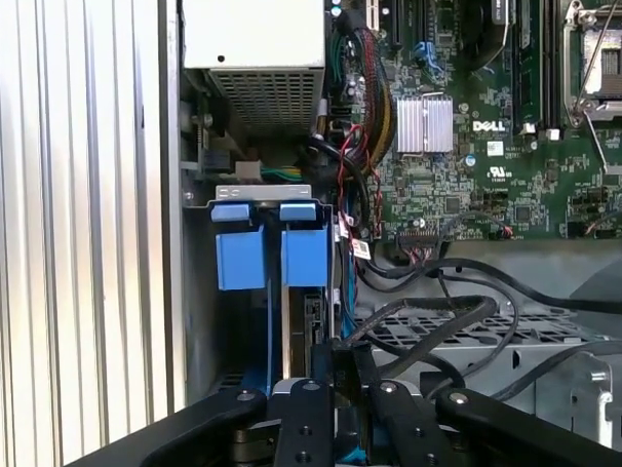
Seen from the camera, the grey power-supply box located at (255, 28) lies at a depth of 17.6 centimetres.
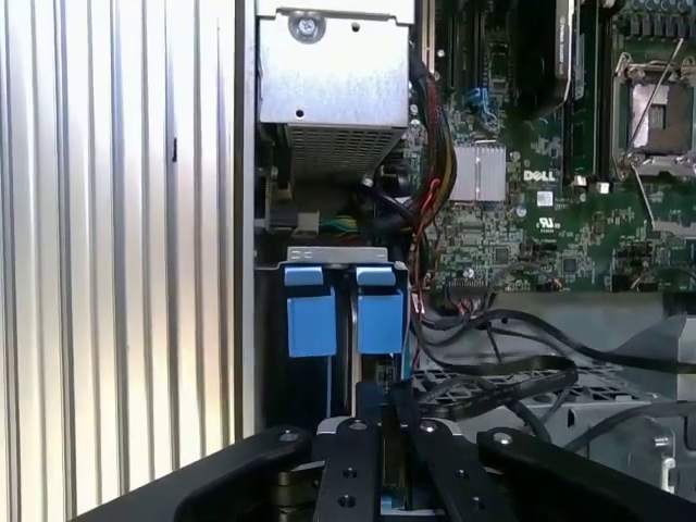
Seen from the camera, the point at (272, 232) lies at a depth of 20.1 centimetres.
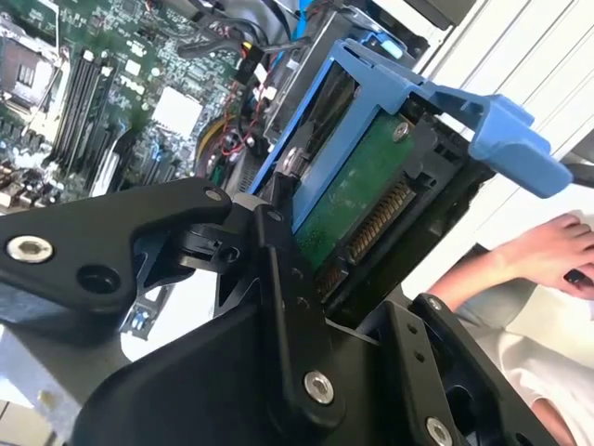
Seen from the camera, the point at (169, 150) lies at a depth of 44.1 centimetres.
